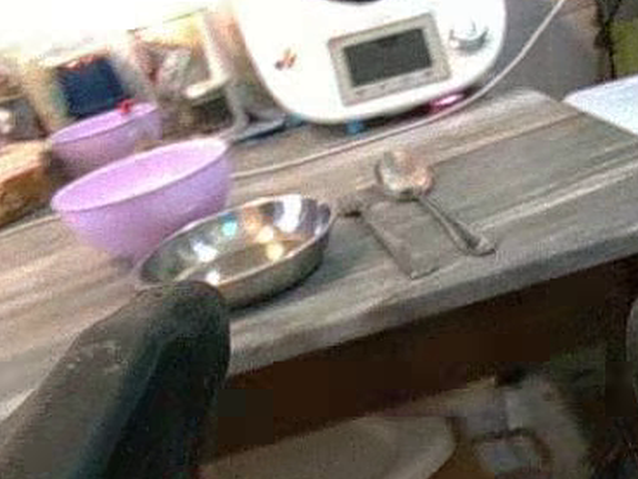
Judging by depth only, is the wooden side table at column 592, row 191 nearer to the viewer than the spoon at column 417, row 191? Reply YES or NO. YES
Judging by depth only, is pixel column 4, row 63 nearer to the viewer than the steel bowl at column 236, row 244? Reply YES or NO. NO
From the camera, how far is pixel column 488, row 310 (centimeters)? Roughly 41.0 centimeters
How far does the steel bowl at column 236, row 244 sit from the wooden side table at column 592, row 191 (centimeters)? Roughly 25.5 centimeters
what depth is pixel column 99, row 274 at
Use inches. Roughly 22.7 inches
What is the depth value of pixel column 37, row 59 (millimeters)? Roughly 963 millimeters
